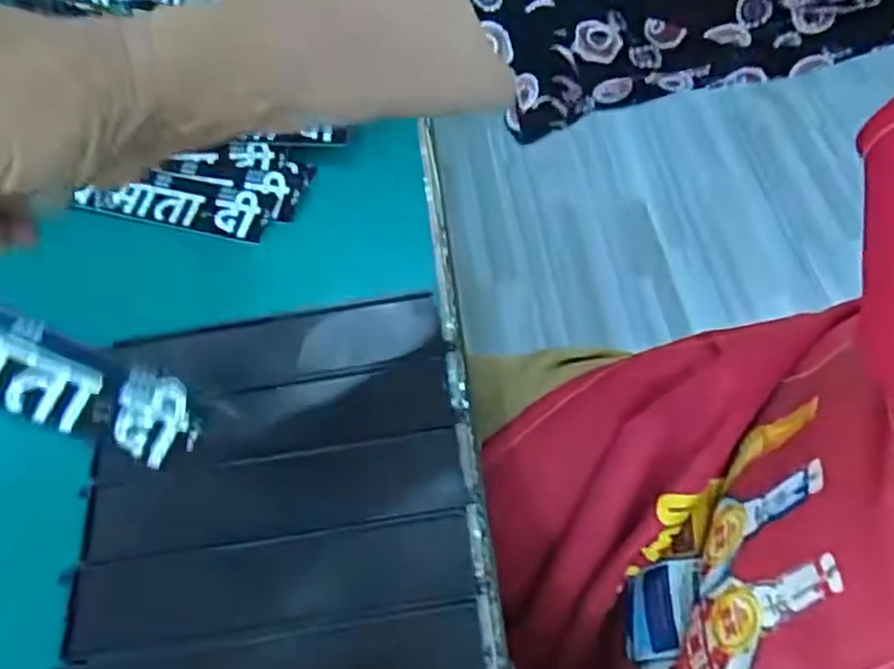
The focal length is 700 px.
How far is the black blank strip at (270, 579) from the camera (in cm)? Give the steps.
Edges: (70, 618), (470, 553)
Actual size: about 17.3 cm
Size in the image = sqrt((470 - 70)^2 + (618 - 553)^2) = 405 px
Depth = focal length * actual size / size in the image = 700 * 17.3 / 405 = 29.9 cm
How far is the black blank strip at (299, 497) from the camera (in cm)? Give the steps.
Edges: (90, 518), (460, 468)
Actual size: about 17.1 cm
Size in the image = sqrt((460 - 90)^2 + (518 - 468)^2) = 373 px
Depth = focal length * actual size / size in the image = 700 * 17.1 / 373 = 32.1 cm
